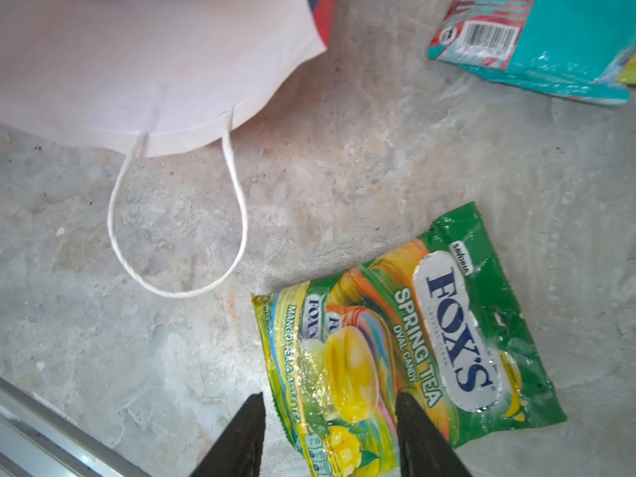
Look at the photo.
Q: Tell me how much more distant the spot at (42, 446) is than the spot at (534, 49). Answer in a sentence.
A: Along the depth axis, the spot at (42, 446) lies beyond the spot at (534, 49) by 4.5 cm.
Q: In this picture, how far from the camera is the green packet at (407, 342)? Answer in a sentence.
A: The green packet at (407, 342) has a depth from the camera of 15.9 cm.
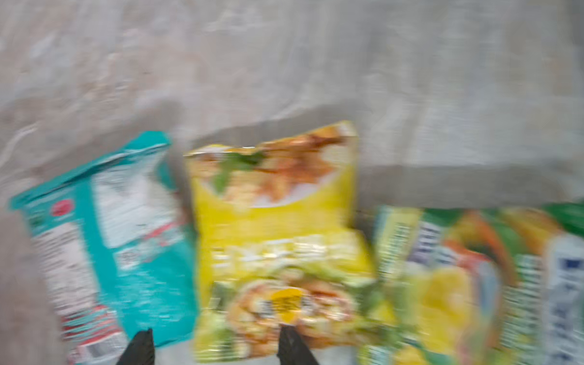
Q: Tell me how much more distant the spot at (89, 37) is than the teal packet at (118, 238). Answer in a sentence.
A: Along the depth axis, the spot at (89, 37) lies beyond the teal packet at (118, 238) by 4.6 cm.
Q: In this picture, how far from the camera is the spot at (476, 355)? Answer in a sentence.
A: The spot at (476, 355) has a depth from the camera of 24.8 cm.
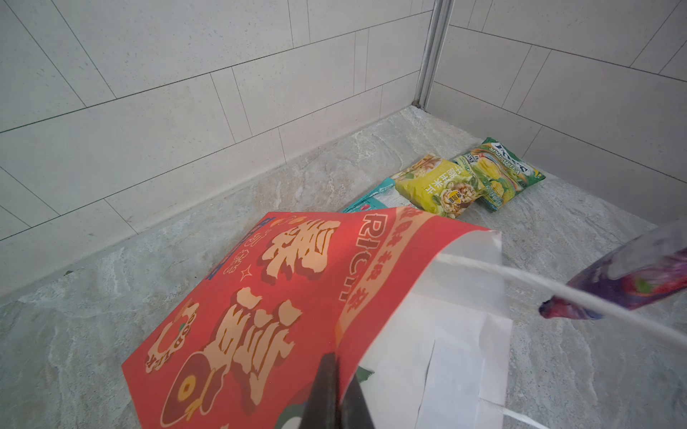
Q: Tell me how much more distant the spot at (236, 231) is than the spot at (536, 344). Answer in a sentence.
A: Along the depth axis, the spot at (236, 231) lies beyond the spot at (536, 344) by 11.6 cm.
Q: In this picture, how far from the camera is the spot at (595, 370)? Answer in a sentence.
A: The spot at (595, 370) has a depth from the camera of 29.2 cm.
